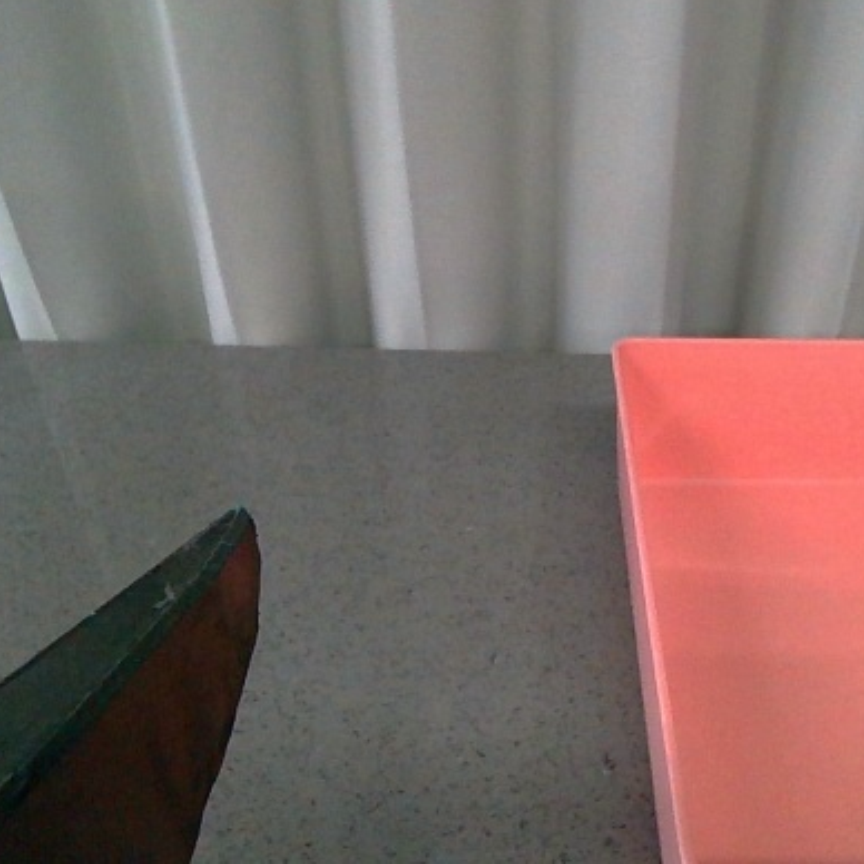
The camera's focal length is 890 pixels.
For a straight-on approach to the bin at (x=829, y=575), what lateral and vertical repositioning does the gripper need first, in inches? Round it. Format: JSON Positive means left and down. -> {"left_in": -6, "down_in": 11}
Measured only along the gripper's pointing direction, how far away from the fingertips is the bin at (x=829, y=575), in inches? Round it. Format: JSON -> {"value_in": 11}
